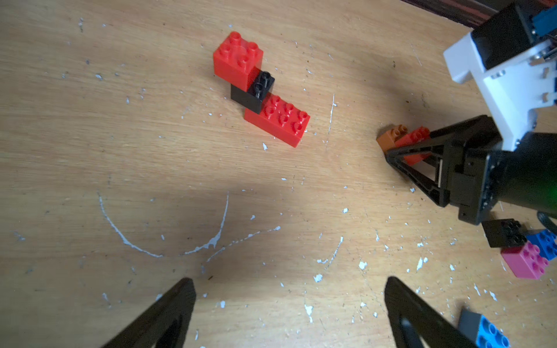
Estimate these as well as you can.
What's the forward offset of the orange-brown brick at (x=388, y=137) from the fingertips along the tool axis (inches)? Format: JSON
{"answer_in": 6.7}
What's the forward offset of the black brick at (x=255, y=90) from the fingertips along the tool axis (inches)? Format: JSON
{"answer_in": 5.0}
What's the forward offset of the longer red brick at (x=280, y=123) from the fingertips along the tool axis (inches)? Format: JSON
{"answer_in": 5.4}
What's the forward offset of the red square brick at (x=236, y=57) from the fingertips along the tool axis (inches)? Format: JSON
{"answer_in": 4.9}
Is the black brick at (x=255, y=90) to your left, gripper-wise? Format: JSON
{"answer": true}
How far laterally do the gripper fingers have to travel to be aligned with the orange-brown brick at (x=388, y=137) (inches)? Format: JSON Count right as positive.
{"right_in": 4.9}
